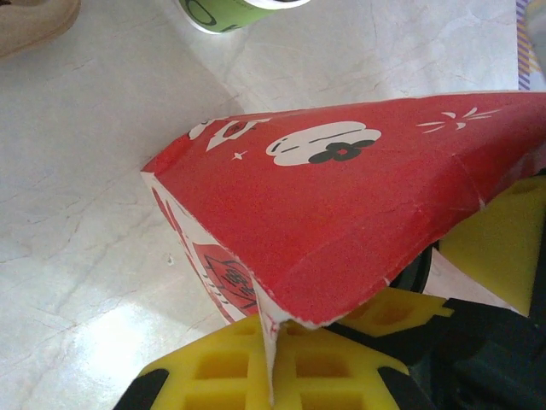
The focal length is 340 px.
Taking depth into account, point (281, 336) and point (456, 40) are 50.5cm apart.
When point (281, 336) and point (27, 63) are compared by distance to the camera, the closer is point (281, 336).
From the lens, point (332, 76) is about 35.1cm away.
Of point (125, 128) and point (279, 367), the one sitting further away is point (125, 128).
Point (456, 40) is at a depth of 43.9cm.
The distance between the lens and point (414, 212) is 6.7cm.
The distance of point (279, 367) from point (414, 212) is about 4.0cm.
